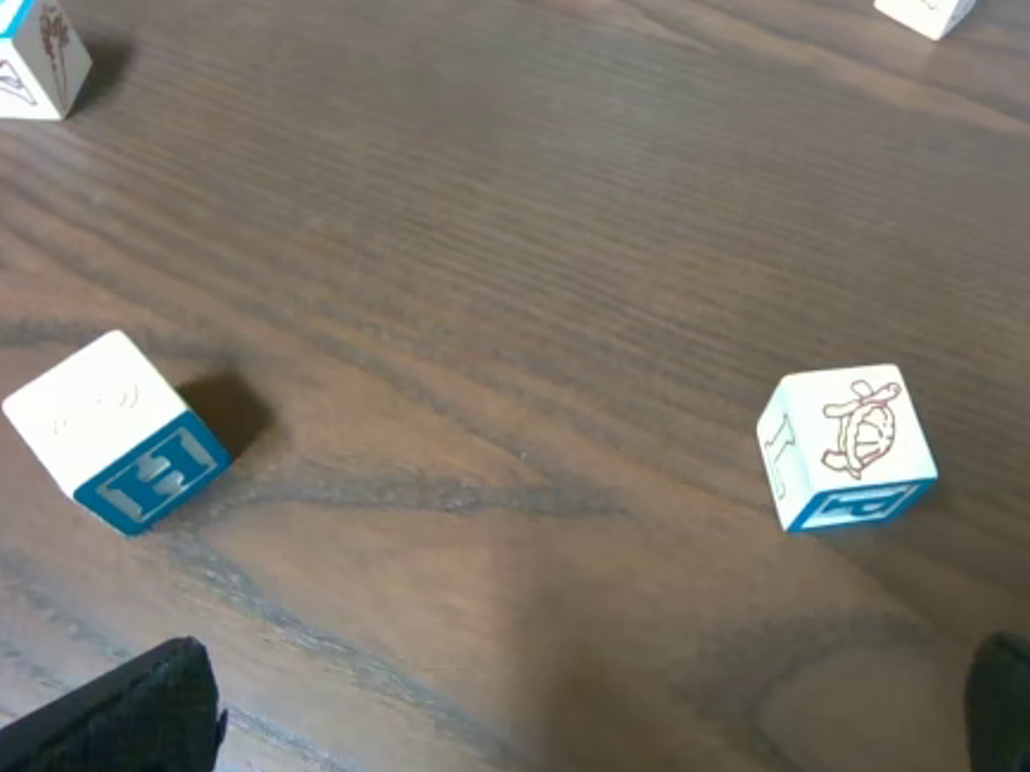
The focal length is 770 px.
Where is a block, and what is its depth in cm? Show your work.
Position in the image: (119, 440)
Endpoints: (62, 364), (172, 507)
Span in the image = √((172 - 62)² + (507 - 364)²) = 180 px
Real span ≈ 4.1 cm
Distance from the camera = focal length · real span / span in the image = 770 · 4.1 / 180 = 17.5 cm
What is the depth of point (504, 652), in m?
0.18
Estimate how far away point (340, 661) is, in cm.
17.7
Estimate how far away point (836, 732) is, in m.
0.17
